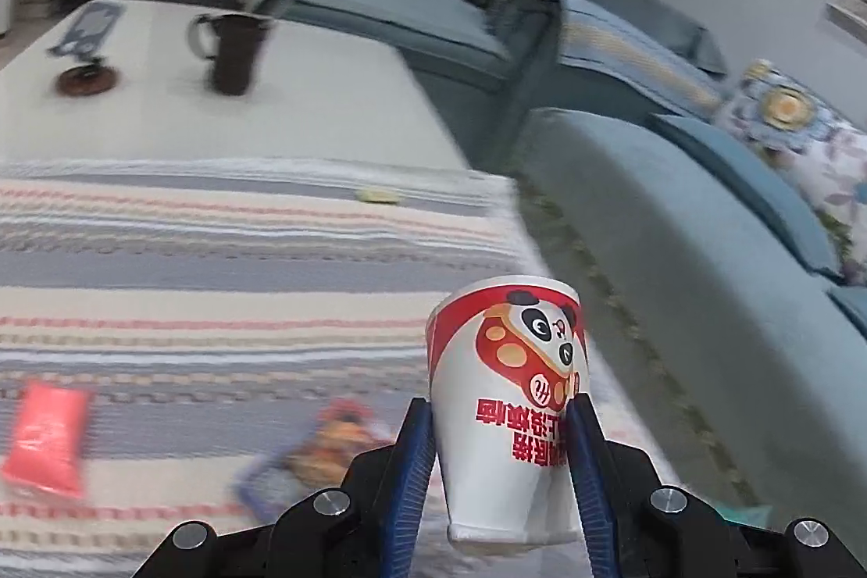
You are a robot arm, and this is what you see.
In reality, the white paper cup @ (504, 344) is 3.3 centimeters wide.
Comparing how far the dark mug @ (240, 34) and the striped cloth @ (219, 299) are from the camera, the nearer is the striped cloth.
